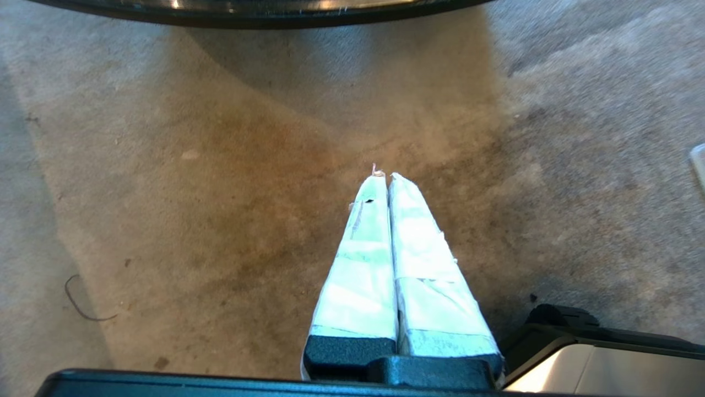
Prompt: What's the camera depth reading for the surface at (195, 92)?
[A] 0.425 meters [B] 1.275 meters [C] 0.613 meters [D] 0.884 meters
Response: C

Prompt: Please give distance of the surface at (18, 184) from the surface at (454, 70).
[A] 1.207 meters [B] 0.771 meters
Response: B

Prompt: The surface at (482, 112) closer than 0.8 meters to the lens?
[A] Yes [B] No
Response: A

